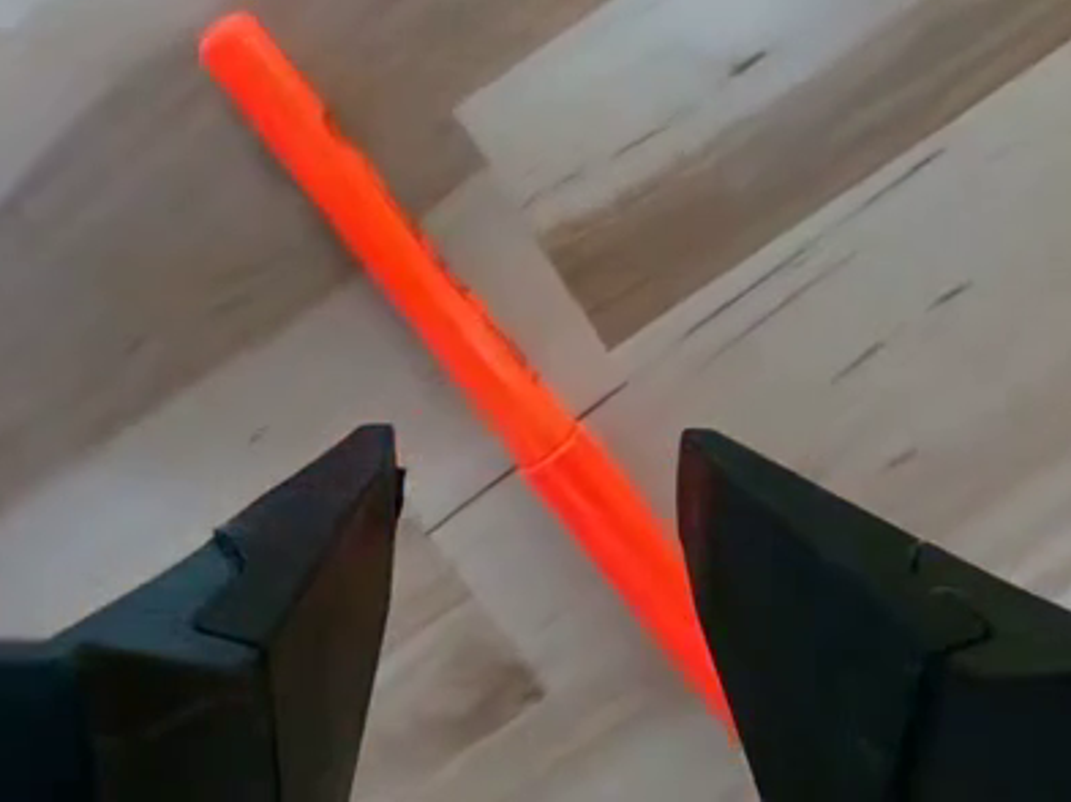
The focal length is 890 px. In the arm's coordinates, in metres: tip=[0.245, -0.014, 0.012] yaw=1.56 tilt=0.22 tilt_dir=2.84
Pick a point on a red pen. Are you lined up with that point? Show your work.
Red pen: pixel (415, 285)
Spot straight below the gripper: (538, 439)
Gap right in the picture: about -0.016 m
Gap up in the picture: about 0.022 m
Picture right, in the arm's axes = (cos(yaw), sin(yaw)) = (cos(1.56), sin(1.56)) = (0.011, 1.000)
Picture up, in the arm's axes = (-sin(yaw), cos(yaw)) = (-1.000, 0.011)
Move = gap right * picture right + gap up * picture up = -0.016 * (0.011, 1.000) + 0.022 * (-1.000, 0.011) = (-0.022, -0.016) m
Target = tip + move = (0.245, -0.014) + (-0.022, -0.016) = (0.223, -0.030) m
Length of the move = sqrt((-0.022)^2 + (-0.016)^2) = 0.027 m
Lined up (within 0.02 m)? 0.027 >= 0.02, so no
